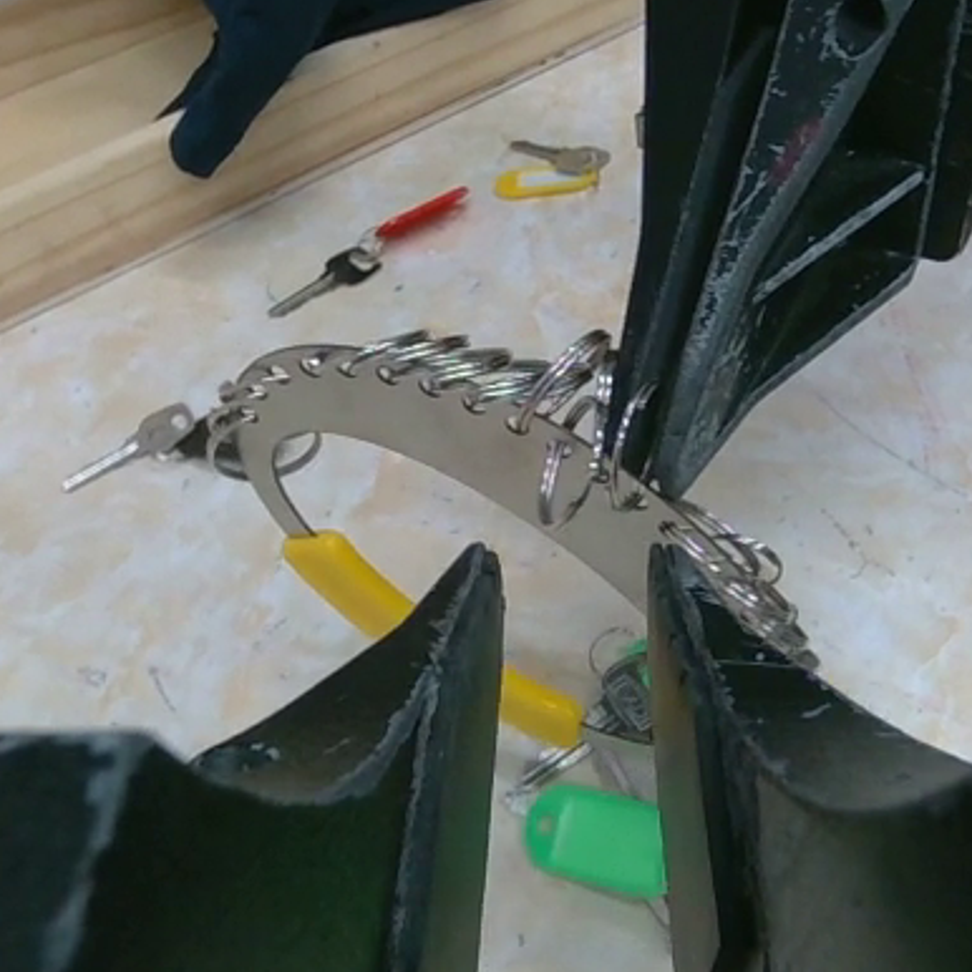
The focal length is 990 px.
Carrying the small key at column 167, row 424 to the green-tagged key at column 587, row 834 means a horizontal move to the right in the frame.
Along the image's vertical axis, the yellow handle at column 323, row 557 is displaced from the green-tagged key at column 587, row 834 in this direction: up.
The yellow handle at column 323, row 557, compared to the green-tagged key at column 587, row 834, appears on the left side in the image.
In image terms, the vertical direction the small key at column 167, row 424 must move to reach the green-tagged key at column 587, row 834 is down.
